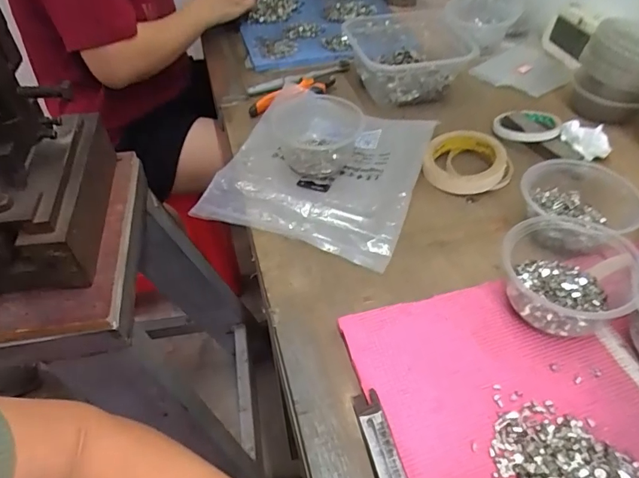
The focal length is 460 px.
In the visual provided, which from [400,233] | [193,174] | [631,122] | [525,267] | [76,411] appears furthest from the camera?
[193,174]

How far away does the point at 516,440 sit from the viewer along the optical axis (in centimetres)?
35.0

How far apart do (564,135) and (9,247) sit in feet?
2.16

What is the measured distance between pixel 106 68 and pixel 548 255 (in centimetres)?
71.6

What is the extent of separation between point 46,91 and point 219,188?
0.20 meters

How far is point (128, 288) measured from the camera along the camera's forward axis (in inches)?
22.25

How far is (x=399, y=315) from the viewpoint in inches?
16.86

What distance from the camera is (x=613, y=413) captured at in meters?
0.37

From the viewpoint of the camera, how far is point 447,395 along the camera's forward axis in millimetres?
380

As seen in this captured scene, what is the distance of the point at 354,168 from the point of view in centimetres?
59.2

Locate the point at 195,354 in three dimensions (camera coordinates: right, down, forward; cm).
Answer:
(-31.4, 29.3, 116.7)

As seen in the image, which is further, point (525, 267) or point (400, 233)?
point (400, 233)

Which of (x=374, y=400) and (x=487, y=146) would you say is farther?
(x=487, y=146)

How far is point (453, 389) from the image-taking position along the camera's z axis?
15.08 inches

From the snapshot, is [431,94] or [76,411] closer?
[76,411]

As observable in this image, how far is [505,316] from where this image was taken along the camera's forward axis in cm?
42.5

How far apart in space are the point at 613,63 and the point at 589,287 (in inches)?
14.53

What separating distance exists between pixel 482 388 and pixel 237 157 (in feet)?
1.30

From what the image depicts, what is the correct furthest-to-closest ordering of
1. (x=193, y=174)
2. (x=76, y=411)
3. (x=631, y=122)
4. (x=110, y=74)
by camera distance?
(x=193, y=174), (x=110, y=74), (x=631, y=122), (x=76, y=411)

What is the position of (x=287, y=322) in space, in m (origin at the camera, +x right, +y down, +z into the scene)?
(-0.031, 0.081, 0.444)

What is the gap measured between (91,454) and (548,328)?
1.219ft

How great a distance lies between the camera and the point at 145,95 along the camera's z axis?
805 millimetres

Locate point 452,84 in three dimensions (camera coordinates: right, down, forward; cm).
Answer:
(19.8, -23.1, 68.5)
